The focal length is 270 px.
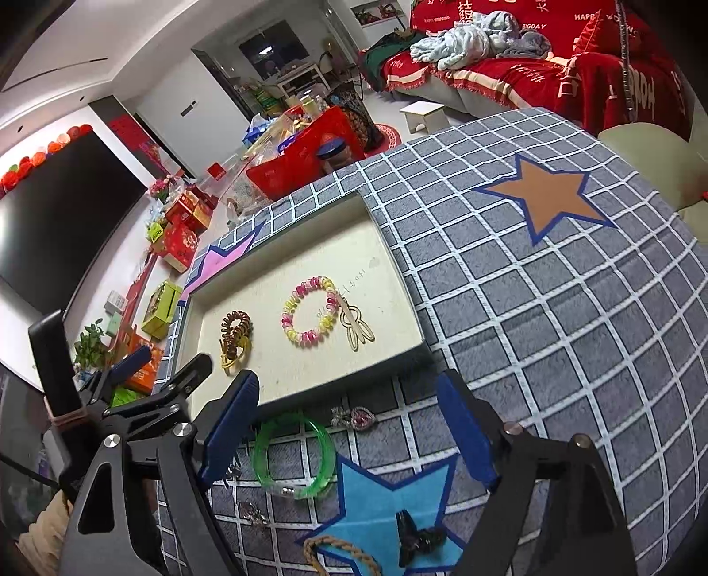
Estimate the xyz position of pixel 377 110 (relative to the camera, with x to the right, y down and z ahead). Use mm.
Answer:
(297, -1846, 2123)

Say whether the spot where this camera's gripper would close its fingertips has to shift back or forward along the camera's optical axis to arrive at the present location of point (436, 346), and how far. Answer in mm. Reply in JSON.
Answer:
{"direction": "forward", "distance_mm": 65}

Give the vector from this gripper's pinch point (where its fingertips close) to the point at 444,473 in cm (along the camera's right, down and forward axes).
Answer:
(6.2, 7.3, 1.3)

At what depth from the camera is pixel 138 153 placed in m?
2.229

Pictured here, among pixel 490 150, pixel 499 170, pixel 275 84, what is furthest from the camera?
pixel 275 84

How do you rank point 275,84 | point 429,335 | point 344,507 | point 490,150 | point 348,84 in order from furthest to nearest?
point 275,84, point 348,84, point 490,150, point 429,335, point 344,507

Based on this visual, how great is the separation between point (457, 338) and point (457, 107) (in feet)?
5.298

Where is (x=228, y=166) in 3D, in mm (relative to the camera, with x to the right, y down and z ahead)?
(-416, -479, 804)

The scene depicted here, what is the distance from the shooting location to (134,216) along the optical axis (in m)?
2.039

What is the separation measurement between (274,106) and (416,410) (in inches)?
238.04

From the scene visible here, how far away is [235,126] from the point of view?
3.592m

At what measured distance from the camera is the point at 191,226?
7.302 ft

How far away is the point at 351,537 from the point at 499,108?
1338mm

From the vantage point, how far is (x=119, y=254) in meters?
1.751

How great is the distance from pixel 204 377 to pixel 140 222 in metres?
2.910

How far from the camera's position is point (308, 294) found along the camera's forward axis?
0.281 m

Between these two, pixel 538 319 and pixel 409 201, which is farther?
pixel 409 201

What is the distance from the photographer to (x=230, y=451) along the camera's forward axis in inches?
3.08

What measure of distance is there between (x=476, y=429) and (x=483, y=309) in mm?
139

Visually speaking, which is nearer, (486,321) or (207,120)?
(486,321)

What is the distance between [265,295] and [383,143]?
790 millimetres

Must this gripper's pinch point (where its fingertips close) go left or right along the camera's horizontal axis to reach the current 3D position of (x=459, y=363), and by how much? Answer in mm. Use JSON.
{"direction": "right", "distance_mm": 79}

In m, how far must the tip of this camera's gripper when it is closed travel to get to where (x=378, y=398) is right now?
0.075

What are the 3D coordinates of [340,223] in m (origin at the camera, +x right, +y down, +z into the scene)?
(-0.008, -0.096, 0.318)

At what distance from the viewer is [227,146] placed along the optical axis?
3763 millimetres

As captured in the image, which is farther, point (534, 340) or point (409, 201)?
point (409, 201)

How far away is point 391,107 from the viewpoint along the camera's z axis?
2.011 metres
